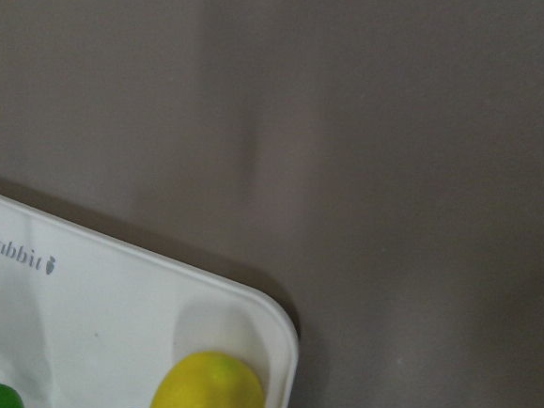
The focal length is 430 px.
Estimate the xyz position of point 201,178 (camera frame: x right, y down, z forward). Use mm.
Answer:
(-40, -15, 250)

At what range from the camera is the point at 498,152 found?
0.614ft

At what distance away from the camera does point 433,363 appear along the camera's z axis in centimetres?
22.3

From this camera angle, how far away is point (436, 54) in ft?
0.61

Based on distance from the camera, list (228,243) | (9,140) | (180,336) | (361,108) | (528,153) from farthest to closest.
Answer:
1. (9,140)
2. (180,336)
3. (228,243)
4. (361,108)
5. (528,153)

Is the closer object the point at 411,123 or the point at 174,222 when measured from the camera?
the point at 411,123

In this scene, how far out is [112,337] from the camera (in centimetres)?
31.0

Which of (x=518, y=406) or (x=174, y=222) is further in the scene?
(x=174, y=222)

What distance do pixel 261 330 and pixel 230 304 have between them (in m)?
0.02

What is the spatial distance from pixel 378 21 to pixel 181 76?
0.11m

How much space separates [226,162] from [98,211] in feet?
0.34

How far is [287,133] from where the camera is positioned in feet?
0.73

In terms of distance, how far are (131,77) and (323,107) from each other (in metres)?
0.12

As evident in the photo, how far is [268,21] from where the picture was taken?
0.21 metres

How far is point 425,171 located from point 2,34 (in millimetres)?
276

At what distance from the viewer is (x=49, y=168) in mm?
297

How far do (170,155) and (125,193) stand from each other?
45 millimetres

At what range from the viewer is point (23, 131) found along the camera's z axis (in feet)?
0.98

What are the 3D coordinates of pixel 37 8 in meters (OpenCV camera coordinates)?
(-0.143, -0.119, 0.268)

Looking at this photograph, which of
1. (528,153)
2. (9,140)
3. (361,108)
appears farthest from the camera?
(9,140)

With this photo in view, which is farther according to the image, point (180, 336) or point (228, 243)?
point (180, 336)

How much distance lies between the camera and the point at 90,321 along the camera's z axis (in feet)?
1.03

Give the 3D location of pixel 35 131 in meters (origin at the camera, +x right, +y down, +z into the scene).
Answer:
(-0.158, -0.049, 0.293)
